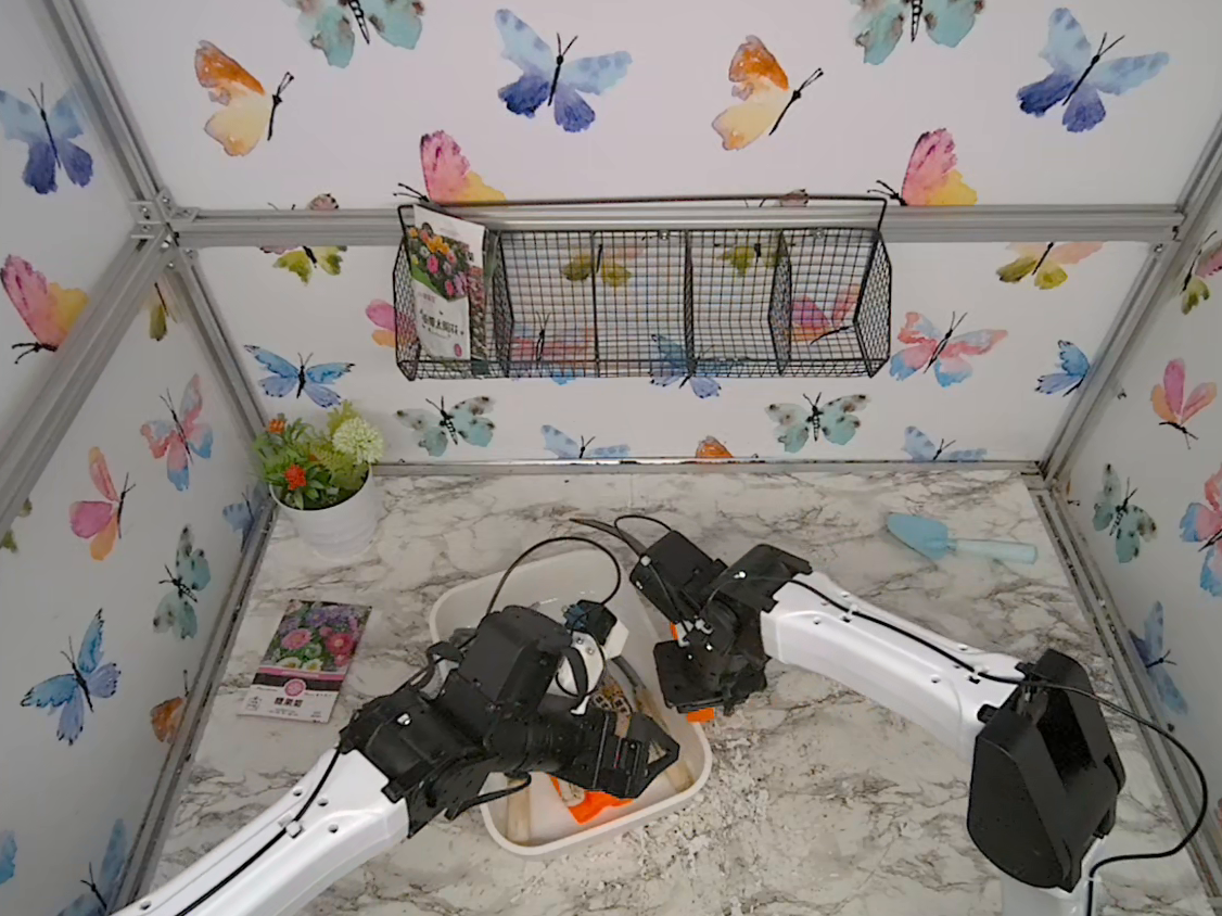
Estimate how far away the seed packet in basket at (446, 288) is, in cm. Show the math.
Endpoints: (446, 215), (446, 360)
Real size: about 15.9 cm
Size in pixels = 360 - 215 = 145 px
Focal length: about 820 px
Depth = focal length * real size / size in pixels = 820 * 15.9 / 145 = 89.9 cm
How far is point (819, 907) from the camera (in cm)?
83.9
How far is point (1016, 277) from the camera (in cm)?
103.9
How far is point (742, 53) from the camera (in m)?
0.839
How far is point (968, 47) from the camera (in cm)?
83.7
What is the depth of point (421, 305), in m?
0.951
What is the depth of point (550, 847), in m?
0.810
